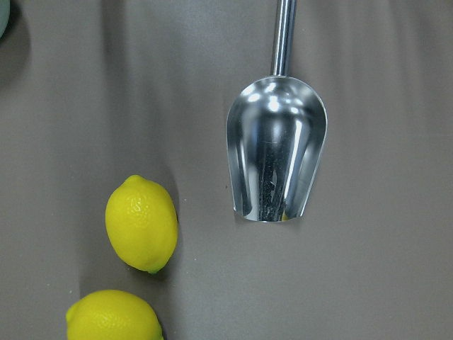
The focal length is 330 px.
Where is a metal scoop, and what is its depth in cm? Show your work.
Pixel: (277, 117)
Edge pixels: (229, 110), (325, 110)
Span in the image = 325 - 229 = 96 px
True span ≈ 9.1 cm
Depth = focal length * true span / span in the image = 330 * 9.1 / 96 = 31.3 cm
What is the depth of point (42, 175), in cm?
34.5
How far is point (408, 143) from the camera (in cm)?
35.4
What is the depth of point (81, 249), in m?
0.345
